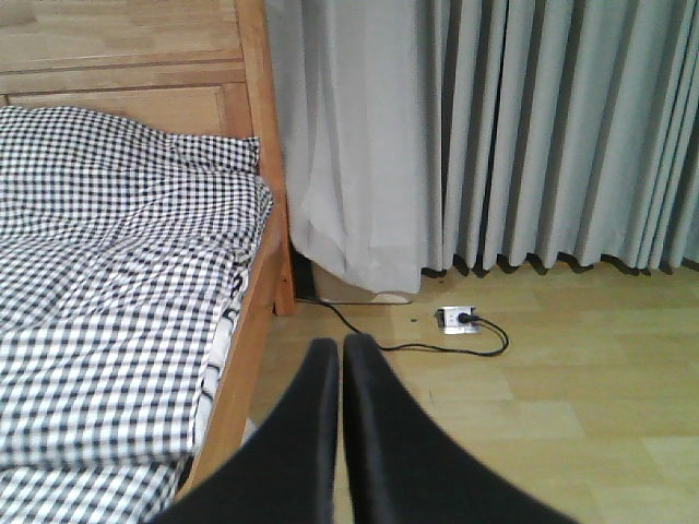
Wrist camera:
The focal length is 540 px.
<question>How far are pixel column 202, row 372 and pixel column 64, row 495 from each other in cm? Round it. Format: JSON</question>
<answer>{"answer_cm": 20}</answer>
<question>Give me the depth of pixel column 64, row 495. Measure in cm. Round it. Format: JSON</question>
<answer>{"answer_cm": 62}</answer>
<question>How far does pixel column 493, row 501 lie from the point of view of this shot in cm? Round it. Format: JSON</question>
<answer>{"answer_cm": 6}</answer>
